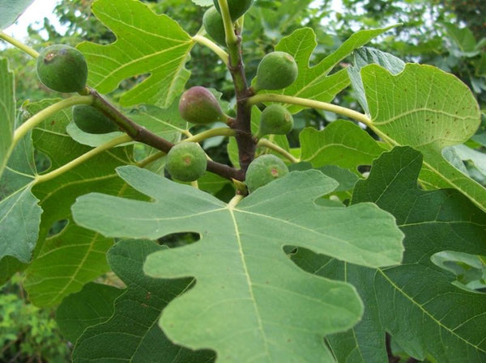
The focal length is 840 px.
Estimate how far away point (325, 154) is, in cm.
70.8
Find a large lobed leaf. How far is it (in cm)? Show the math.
Position in the image: (56, 203)
Opposite edges: (57, 303), (70, 112)
Apparent size = √((70 − 57)² + (303 − 112)²) = 191 px
Actual size ≈ 15.7 cm
Distance from the camera = focal length × actual size ÷ apparent size = 840 × 15.7 ÷ 191 = 69.0 cm
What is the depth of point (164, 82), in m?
0.737
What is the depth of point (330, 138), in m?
0.700
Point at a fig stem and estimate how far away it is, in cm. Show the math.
Position in the image: (154, 138)
Opposite edges: (92, 104), (243, 179)
Apparent size = √((243 − 92)² + (179 − 104)²) = 169 px
Actual size ≈ 12.2 cm
Distance from the camera = focal length × actual size ÷ apparent size = 840 × 12.2 ÷ 169 = 60.6 cm
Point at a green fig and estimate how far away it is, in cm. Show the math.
Position in the image: (62, 69)
Opposite edges: (39, 53), (85, 84)
Apparent size = √((85 − 39)² + (84 − 53)²) = 55 px
Actual size ≈ 3.8 cm
Distance from the camera = focal length × actual size ÷ apparent size = 840 × 3.8 ÷ 55 = 58.0 cm
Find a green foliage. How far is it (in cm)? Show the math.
Position in the image: (248, 266)
Opposite edges: (78, 222), (394, 263)
Apparent size = √((394 − 78)² + (263 − 222)²) = 319 px
Actual size ≈ 17.4 cm
Distance from the camera = focal length × actual size ÷ apparent size = 840 × 17.4 ÷ 319 = 45.8 cm
